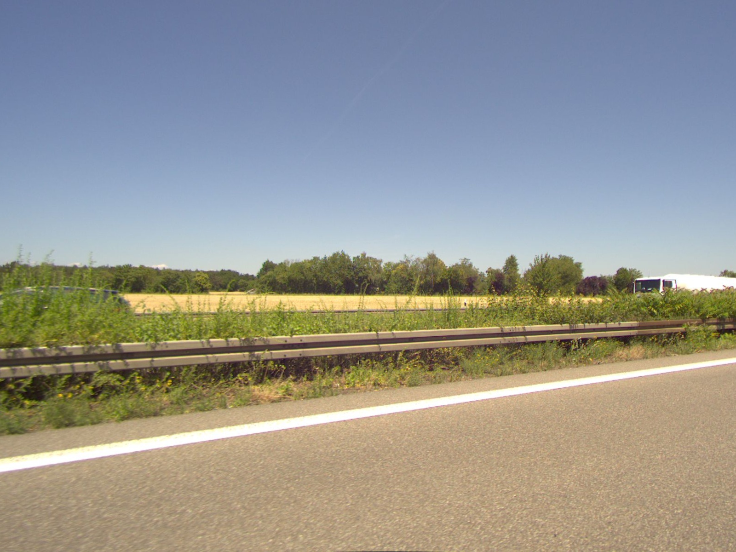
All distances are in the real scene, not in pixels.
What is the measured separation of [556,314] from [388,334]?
4.06m

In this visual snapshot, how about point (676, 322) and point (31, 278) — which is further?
point (676, 322)

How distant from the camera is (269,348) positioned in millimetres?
6133

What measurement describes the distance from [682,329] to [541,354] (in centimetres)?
602

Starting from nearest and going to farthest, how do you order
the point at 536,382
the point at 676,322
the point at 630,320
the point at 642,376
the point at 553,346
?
the point at 536,382
the point at 642,376
the point at 553,346
the point at 630,320
the point at 676,322

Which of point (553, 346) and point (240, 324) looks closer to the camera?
point (240, 324)

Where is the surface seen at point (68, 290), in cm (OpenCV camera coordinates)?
(-360, 16, 565)

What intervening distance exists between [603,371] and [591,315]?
2.38 m

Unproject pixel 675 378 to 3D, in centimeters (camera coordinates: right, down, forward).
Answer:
(487, 156, 692)

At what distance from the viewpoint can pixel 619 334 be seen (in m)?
10.6

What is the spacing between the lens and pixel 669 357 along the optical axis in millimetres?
8853

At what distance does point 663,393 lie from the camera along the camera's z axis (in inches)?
236

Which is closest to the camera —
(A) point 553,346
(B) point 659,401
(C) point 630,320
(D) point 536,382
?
(B) point 659,401

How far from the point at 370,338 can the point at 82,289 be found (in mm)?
3768

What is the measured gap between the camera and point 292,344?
6.39 metres

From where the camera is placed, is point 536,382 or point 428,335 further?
point 428,335

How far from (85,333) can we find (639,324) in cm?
1077

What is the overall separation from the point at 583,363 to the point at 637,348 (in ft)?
8.46

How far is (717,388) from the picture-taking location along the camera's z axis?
6.37 m

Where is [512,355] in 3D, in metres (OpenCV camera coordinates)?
(2.72, 1.43, 8.37)

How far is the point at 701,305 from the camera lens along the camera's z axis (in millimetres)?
11416

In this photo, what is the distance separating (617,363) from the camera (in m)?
8.21

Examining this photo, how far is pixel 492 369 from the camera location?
737 cm
